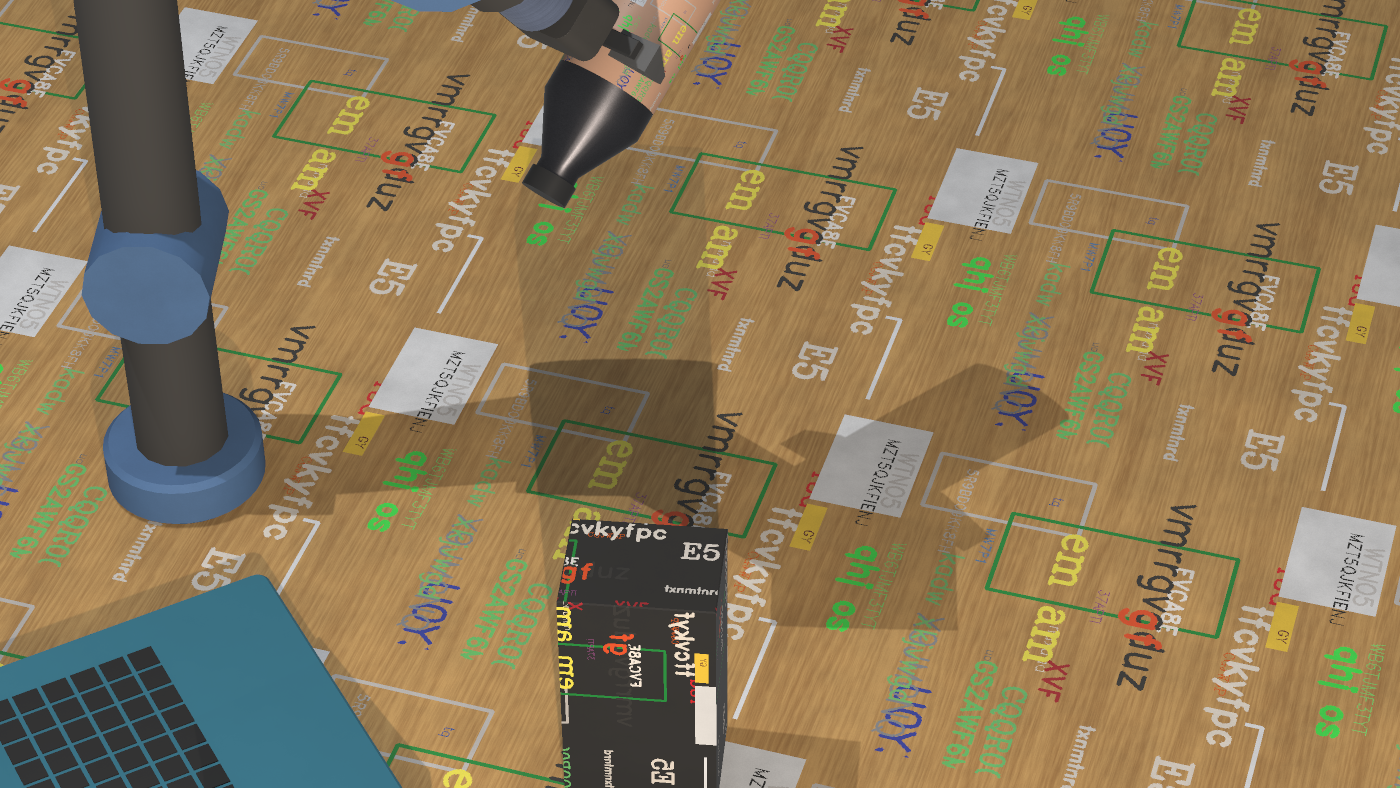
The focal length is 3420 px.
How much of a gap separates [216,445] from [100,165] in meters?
0.238

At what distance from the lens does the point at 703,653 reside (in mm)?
1976

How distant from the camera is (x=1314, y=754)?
2099mm

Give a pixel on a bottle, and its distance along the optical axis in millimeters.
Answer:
(610,95), 2025 millimeters

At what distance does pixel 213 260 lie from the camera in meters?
2.152

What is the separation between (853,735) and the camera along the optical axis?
211.2 cm

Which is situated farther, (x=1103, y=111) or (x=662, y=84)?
(x=1103, y=111)

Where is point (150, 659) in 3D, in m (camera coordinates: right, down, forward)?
(-0.345, 0.167, 2.145)

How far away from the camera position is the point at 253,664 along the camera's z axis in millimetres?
2143

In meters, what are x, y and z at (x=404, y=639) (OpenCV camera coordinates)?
(-0.188, 0.156, 2.176)

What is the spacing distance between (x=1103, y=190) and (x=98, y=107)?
805mm

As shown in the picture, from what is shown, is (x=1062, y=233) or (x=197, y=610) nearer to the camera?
(x=197, y=610)

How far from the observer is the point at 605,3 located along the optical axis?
77.97 inches

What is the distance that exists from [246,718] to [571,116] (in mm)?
425

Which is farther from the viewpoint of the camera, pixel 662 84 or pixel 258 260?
pixel 258 260

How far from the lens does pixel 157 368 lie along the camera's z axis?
2.192m

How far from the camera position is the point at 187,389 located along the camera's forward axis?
220.8 centimetres

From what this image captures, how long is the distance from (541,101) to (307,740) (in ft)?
2.244
